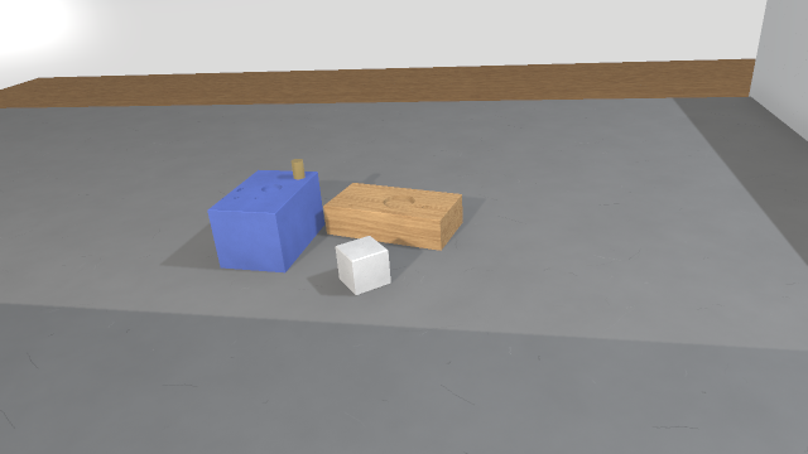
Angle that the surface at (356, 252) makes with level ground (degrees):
2
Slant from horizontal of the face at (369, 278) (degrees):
90
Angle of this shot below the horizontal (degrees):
26
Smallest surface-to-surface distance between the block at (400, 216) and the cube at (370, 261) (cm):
5.4
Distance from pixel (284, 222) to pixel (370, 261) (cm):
10.6
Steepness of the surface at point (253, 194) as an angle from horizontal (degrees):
0
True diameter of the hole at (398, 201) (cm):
3.5
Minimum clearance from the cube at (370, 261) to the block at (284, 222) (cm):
5.9
